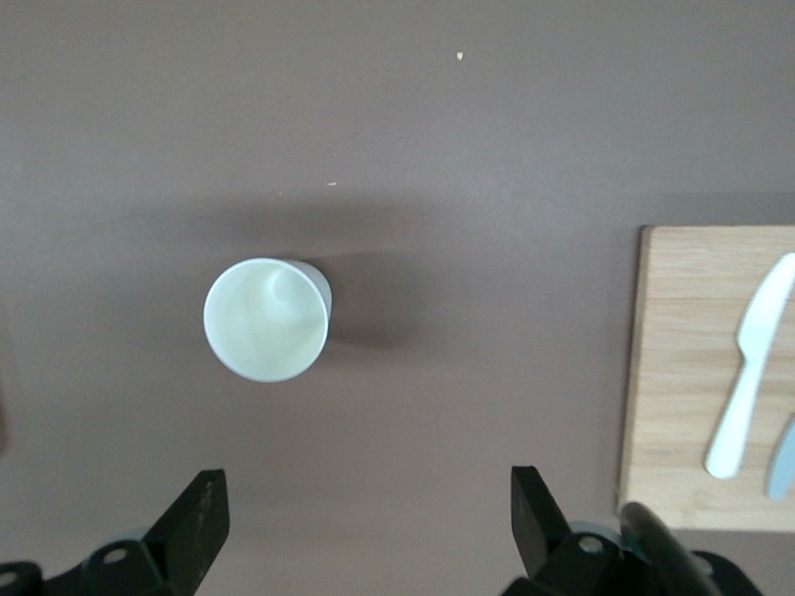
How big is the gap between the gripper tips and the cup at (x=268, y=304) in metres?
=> 0.229 m
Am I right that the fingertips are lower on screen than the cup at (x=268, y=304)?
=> yes
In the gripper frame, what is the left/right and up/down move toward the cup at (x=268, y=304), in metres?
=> 0.088 m left; 0.032 m up
